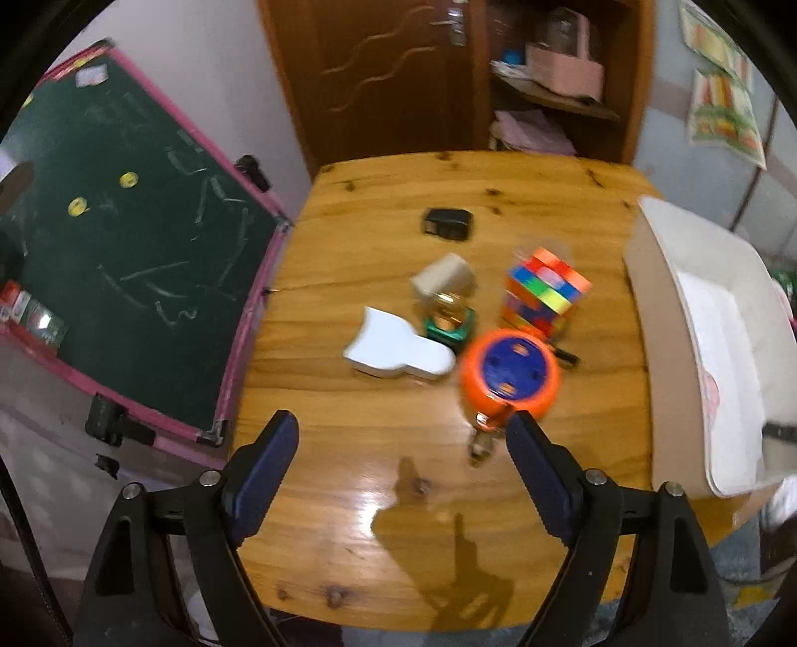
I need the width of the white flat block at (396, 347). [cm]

Roughly 4.8 centimeters.

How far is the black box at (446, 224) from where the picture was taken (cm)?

About 34.1 centimeters from the camera.

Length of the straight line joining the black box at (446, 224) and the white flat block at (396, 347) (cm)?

Straight line: 17.2 centimeters.

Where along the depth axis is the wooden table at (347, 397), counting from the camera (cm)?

Estimated at 26.3 centimeters.

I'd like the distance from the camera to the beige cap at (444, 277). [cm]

27.0 centimeters, roughly.

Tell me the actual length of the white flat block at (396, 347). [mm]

Around 86 millimeters long.

